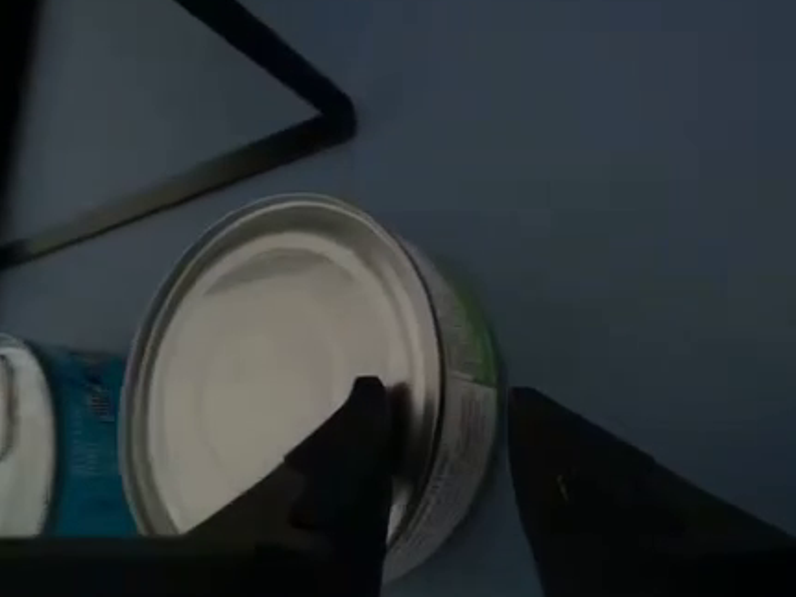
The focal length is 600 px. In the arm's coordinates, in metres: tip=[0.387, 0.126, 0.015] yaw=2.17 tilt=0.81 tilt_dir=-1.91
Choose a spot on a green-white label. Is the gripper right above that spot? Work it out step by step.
Green-white label: pixel (468, 394)
Where the gripper would land: (461, 414)
Gap right in the picture ≈ 0.005 m
Gap up in the picture ≈ 0.002 m
Picture right, in the arm's axes = (cos(yaw), sin(yaw)) = (cos(2.17), sin(2.17)) = (-0.564, 0.826)
Picture up, in the arm's axes = (-sin(yaw), cos(yaw)) = (-0.826, -0.564)
Move = gap right × picture right + gap up × picture up = 0.005 × (-0.564, 0.826) + 0.002 × (-0.826, -0.564) = (-0.004, 0.003) m
Target = tip + move = (0.387, 0.126) + (-0.004, 0.003) = (0.383, 0.129) m
Distance to move = √((-0.004)² + 0.003²) = 0.005 m
Lined up (within 0.02 m)? 0.005 < 0.02, so yes
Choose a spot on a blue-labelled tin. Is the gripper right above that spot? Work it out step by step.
Blue-labelled tin: pixel (15, 462)
Where the gripper would land: (461, 414)
Gap right in the picture ≈ -0.122 m
Gap up in the picture ≈ -0.007 m
Picture right, in the arm's axes = (cos(yaw), sin(yaw)) = (cos(2.17), sin(2.17)) = (-0.564, 0.826)
Picture up, in the arm's axes = (-sin(yaw), cos(yaw)) = (-0.826, -0.564)
Move = gap right × picture right + gap up × picture up = -0.122 × (-0.564, 0.826) + (-0.007) × (-0.826, -0.564) = (0.075, -0.097) m
Target = tip + move = (0.387, 0.126) + (0.075, -0.097) = (0.462, 0.029) m
Distance to move = √(0.075² + (-0.097)²) = 0.123 m
Lined up (within 0.02 m)? 0.123 ≥ 0.02, so no
